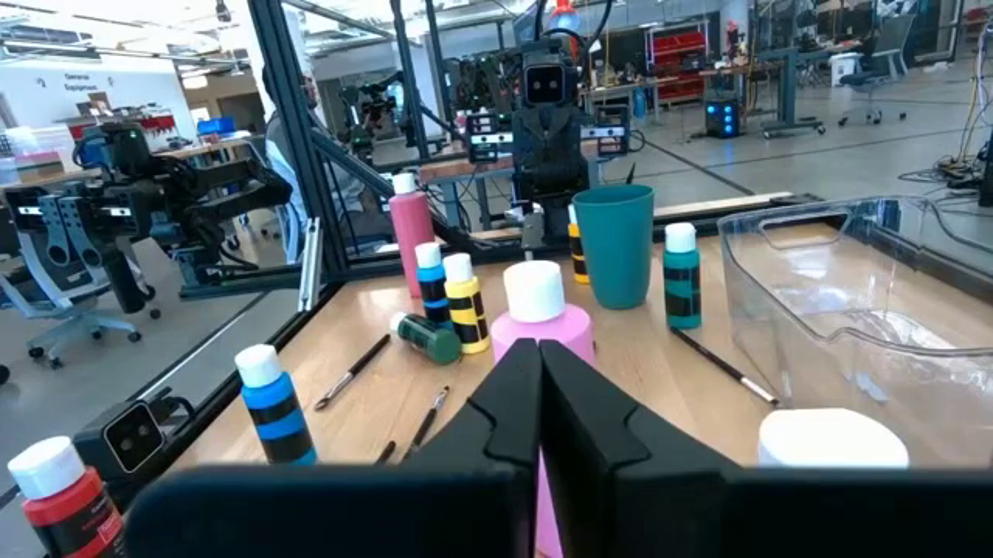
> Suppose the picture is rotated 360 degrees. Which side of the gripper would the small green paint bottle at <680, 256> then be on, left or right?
right
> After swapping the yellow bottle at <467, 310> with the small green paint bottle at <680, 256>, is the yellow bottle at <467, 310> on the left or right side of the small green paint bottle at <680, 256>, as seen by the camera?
right
